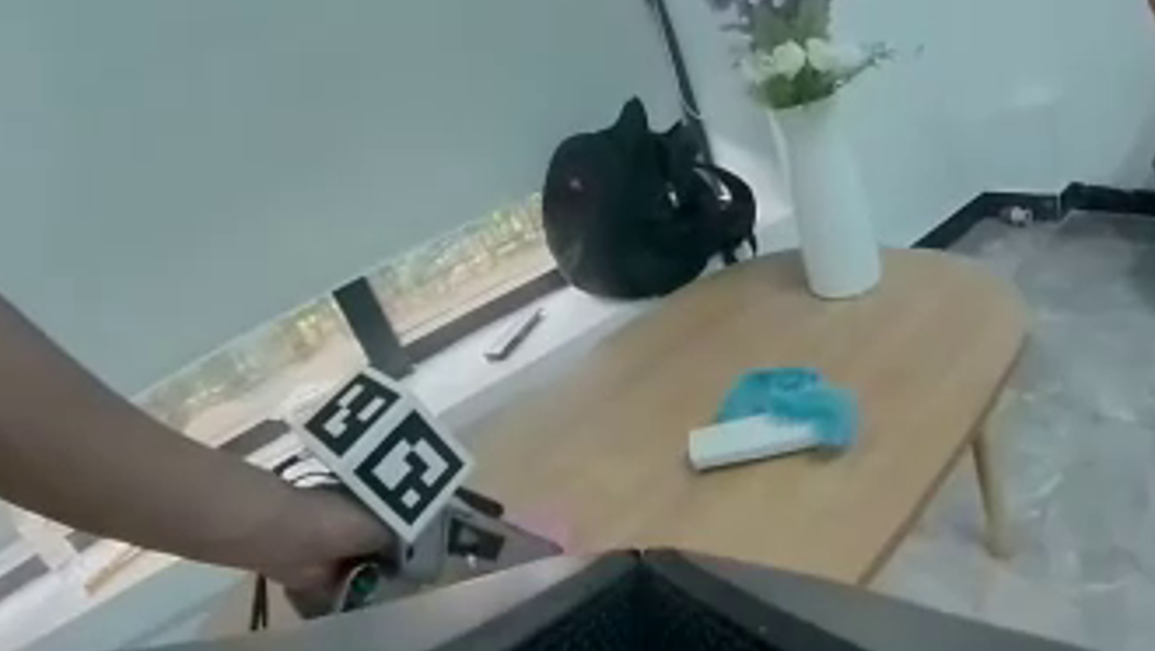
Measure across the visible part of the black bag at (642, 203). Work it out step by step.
True size ≈ 36.1 cm
Endpoints: (553, 258), (709, 164)
Apparent size = √((709 − 553)² + (258 − 164)²) = 182 px
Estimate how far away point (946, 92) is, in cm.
150.7
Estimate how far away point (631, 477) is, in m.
0.47
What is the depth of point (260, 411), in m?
0.97
